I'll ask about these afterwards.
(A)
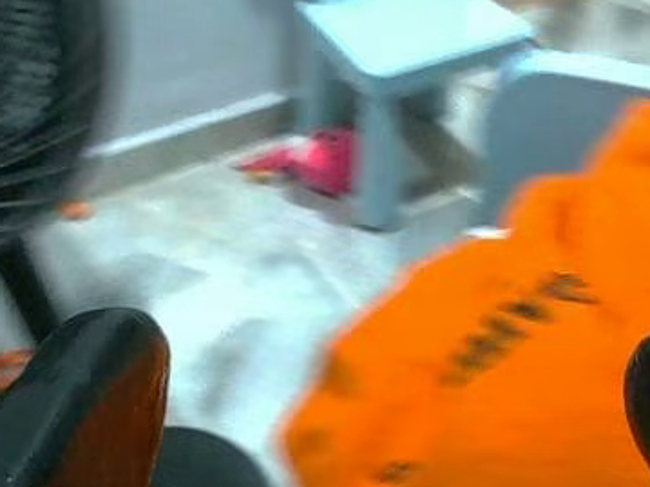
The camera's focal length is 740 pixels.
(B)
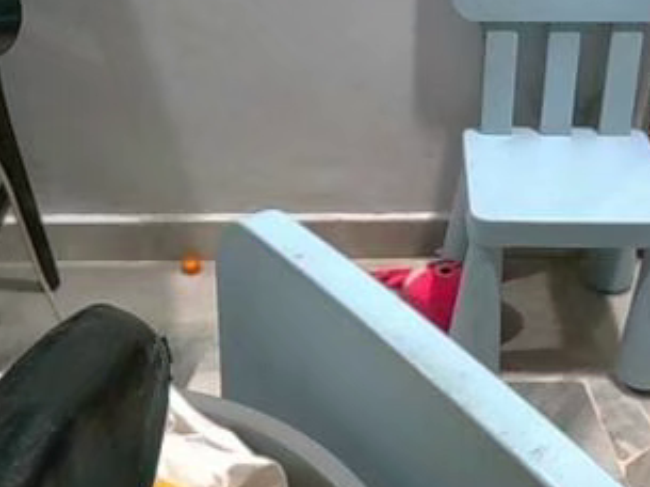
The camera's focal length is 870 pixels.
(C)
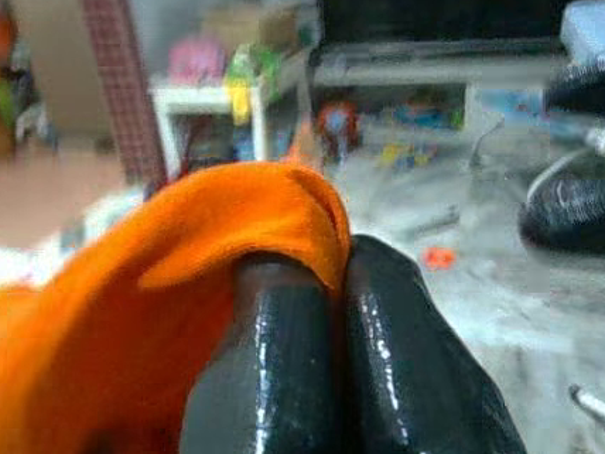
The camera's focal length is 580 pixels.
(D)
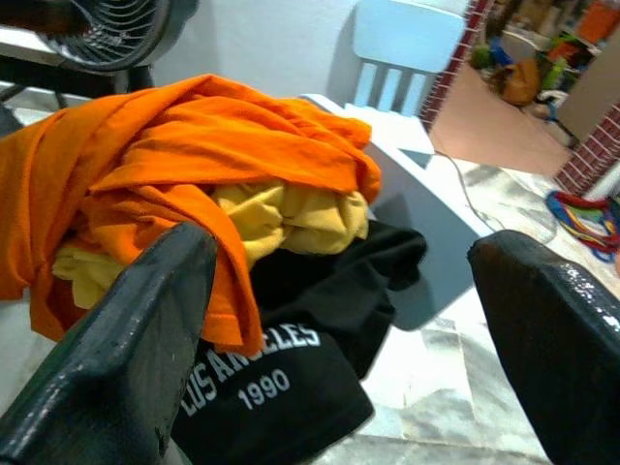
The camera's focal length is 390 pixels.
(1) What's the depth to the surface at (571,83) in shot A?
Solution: approximately 0.421 m
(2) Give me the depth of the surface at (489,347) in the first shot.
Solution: approximately 0.211 m
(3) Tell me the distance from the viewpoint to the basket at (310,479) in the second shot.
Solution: approximately 0.419 m
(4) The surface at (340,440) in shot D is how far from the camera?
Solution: approximately 0.302 m
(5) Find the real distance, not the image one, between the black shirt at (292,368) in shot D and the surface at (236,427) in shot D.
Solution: approximately 0.059 m
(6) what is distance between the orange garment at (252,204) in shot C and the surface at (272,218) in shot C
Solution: approximately 0.004 m
